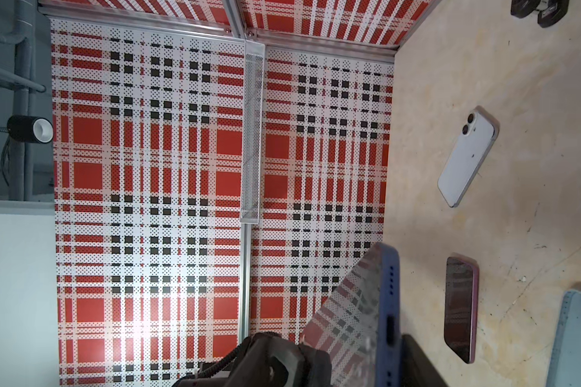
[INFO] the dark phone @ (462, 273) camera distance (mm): 427
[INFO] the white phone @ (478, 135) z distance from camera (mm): 407
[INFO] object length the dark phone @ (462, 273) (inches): 5.8
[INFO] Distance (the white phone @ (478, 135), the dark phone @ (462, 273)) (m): 0.204
